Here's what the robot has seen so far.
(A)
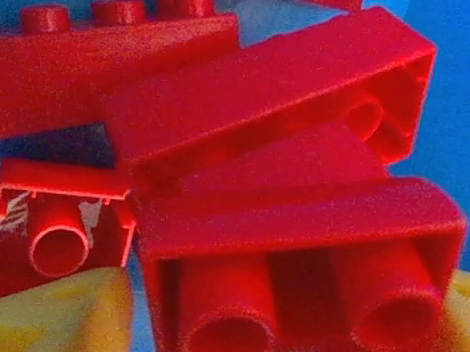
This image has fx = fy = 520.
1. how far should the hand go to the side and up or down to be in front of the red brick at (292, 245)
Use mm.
3 right, 31 up
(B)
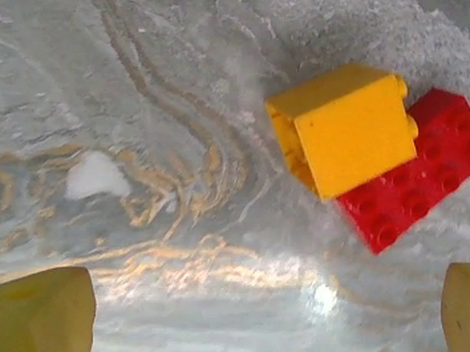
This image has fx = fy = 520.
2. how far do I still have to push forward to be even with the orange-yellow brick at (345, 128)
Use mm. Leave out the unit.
82
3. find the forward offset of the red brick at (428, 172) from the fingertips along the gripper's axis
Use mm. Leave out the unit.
99
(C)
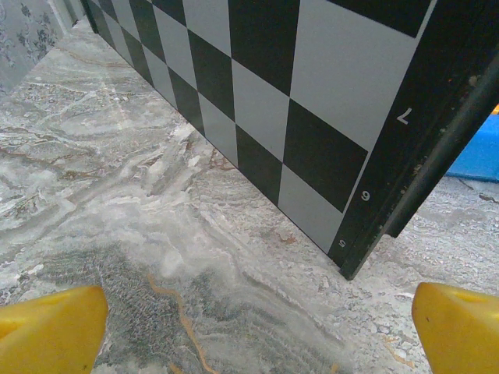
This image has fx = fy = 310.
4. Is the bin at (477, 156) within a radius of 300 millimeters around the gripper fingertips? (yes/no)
yes
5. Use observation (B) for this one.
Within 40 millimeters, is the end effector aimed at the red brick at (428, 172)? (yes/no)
no
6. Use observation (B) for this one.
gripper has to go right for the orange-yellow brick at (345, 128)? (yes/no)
yes
